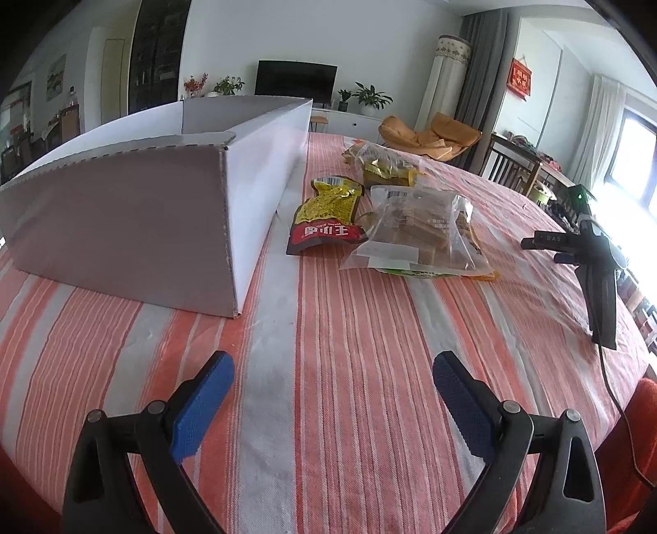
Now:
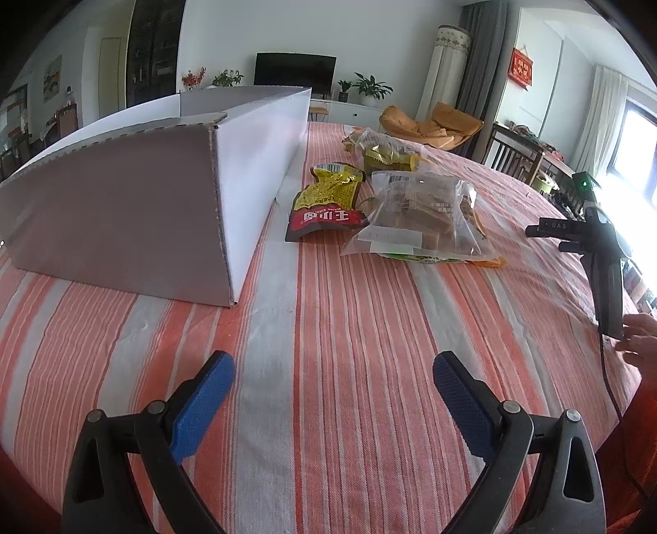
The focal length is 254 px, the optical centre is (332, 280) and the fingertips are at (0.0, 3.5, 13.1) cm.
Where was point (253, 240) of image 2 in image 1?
[255, 252]
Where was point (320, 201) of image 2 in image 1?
[321, 216]
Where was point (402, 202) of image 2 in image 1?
[399, 218]
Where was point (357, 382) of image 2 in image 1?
[355, 391]
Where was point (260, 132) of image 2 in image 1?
[264, 148]
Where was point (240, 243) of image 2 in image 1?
[244, 257]
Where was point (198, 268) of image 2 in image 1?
[203, 281]
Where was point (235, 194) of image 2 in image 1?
[241, 211]
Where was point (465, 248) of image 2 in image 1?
[459, 263]
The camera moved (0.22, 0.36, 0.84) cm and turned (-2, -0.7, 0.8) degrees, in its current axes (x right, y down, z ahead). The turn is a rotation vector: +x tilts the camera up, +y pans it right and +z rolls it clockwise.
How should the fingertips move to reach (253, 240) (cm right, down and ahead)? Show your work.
Match in image 1: (255, 252)
Lens distortion: small
Without the rotation = (255, 252) rotated by (2, 0.7, -0.8) degrees = (258, 244)
Parallax in x = 258 - 253 = 5 px, too small to triangulate
Estimated depth ≈ 20.0 cm
Right of the camera ≈ -6.6 cm
Down from the camera ≈ -3.3 cm
Offset = (right, down, depth) - fingertips = (-6.6, -3.3, 20.0) - (0.0, 3.5, 13.1) = (-6.6, -6.8, 6.9) cm
Between the fingers? no
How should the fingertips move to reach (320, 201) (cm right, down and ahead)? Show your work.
Match in image 1: (321, 216)
Lens distortion: small
Without the rotation = (321, 216) rotated by (2, 0.7, -0.8) degrees = (323, 207)
Parallax in y = 207 - 201 = 6 px, too small to triangulate
Estimated depth ≈ 24.7 cm
Right of the camera ≈ -1.2 cm
Down from the camera ≈ -8.0 cm
Offset = (right, down, depth) - fingertips = (-1.2, -8.0, 24.7) - (0.0, 3.5, 13.1) = (-1.2, -11.5, 11.6) cm
Between the fingers? no
